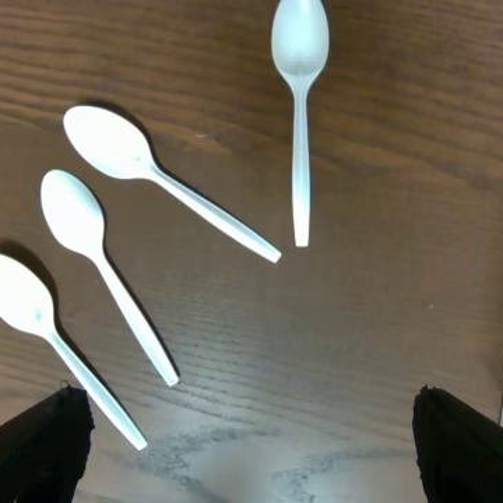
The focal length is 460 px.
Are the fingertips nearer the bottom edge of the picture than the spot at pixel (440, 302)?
Yep.
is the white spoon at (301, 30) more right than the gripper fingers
yep
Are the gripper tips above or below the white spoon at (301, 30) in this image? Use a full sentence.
In the image, the gripper tips are below the white spoon at (301, 30).
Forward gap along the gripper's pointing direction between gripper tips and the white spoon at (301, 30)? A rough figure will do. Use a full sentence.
The forward offset of the white spoon at (301, 30) from the gripper's fingertips along the gripper's pointing direction is 25 cm.
